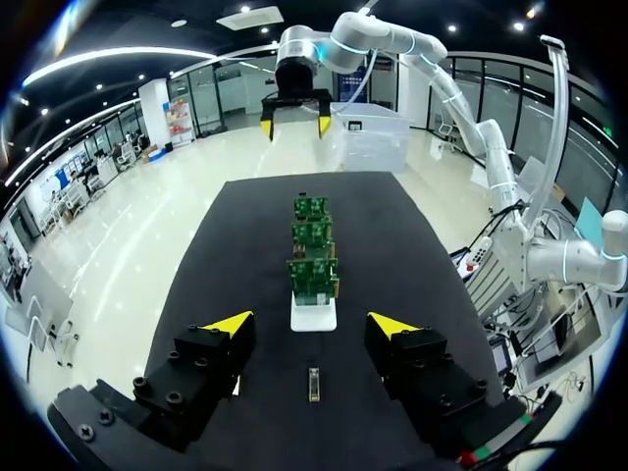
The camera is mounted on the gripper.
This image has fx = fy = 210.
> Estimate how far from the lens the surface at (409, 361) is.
That's 6.4 cm.
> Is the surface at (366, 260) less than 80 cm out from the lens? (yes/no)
Yes
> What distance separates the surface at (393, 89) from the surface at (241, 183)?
Approximately 583.0 cm.
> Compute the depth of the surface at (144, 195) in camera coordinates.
264.7 cm from the camera.
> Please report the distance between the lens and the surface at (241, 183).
Roughly 77.7 cm.
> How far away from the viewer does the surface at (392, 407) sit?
Close to 21.8 cm.
